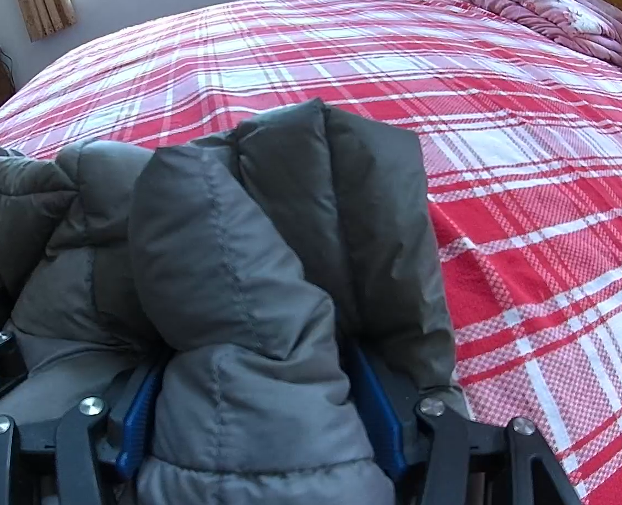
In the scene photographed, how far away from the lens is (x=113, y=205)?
0.339 ft

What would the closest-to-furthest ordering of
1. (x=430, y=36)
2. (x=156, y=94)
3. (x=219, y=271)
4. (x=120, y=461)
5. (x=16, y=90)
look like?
(x=120, y=461) < (x=219, y=271) < (x=156, y=94) < (x=430, y=36) < (x=16, y=90)

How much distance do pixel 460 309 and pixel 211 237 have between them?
0.348ft

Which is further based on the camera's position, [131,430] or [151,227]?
[151,227]

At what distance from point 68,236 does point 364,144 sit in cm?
11.3

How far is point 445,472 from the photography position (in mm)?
54

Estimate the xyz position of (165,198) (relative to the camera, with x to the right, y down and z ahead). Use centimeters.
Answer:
(-3.9, -1.5, 8.5)

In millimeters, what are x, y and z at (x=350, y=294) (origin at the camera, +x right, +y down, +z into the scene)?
(13, 13, 107)

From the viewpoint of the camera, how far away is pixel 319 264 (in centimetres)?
10.5

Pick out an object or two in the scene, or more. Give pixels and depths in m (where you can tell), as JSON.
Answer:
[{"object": "folded pink blanket", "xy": [551, 12]}, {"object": "bed sheet", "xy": [545, 210], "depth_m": 0.171}]

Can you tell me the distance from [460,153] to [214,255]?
19.2 cm

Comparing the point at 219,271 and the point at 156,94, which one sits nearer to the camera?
the point at 219,271

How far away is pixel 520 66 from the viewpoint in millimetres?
352

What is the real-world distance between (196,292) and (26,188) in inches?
3.89

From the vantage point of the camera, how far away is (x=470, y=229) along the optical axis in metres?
0.165

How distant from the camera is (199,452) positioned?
0.064m

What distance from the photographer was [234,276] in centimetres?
8.4

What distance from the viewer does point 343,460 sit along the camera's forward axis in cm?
6.5
